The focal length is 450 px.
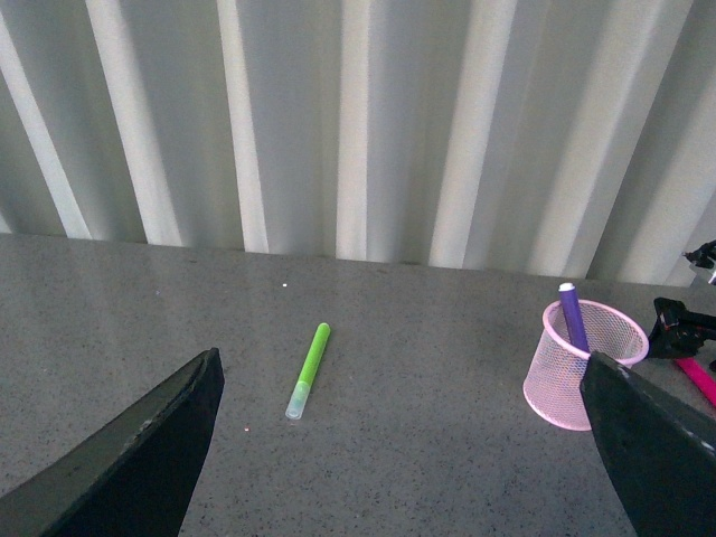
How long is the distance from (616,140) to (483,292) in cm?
25.5

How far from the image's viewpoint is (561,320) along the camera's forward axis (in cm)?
44.4

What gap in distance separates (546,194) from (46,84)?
69.7 cm

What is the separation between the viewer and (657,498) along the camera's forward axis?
78 mm

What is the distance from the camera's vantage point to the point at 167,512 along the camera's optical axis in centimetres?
7.8

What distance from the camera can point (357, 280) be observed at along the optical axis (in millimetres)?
645

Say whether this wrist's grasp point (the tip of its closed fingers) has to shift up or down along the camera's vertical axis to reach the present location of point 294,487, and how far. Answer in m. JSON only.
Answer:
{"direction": "down", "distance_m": 0.153}

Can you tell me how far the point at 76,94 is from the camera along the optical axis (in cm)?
60.9

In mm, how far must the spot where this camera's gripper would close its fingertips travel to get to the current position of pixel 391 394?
371

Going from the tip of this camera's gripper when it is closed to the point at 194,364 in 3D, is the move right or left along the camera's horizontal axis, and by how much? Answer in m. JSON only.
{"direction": "left", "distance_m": 0.042}

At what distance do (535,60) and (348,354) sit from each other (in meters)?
0.424

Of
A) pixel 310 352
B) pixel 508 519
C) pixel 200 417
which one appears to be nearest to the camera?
pixel 200 417

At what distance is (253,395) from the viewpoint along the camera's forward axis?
449 mm

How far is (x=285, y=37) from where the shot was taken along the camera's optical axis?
1.790ft

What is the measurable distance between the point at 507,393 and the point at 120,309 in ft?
1.558

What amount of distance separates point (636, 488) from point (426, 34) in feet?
1.855

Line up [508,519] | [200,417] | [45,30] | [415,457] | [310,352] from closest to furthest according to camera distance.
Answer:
[200,417] → [508,519] → [415,457] → [310,352] → [45,30]

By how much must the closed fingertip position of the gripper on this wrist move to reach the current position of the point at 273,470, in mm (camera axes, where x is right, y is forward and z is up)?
(-81, 277, -145)

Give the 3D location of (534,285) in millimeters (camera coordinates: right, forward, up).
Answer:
(257, 650, -16)

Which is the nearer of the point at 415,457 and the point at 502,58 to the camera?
the point at 415,457

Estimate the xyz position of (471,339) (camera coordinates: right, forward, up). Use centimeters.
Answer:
(13.8, 54.0, -7.8)

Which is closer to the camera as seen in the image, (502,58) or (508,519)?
(508,519)

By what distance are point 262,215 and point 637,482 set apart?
61.4cm

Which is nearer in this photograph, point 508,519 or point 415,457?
point 508,519

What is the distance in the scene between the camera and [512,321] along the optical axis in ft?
1.881

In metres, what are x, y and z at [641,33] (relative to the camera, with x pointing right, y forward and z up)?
(0.312, 0.487, 0.266)

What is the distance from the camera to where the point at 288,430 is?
1.359 ft
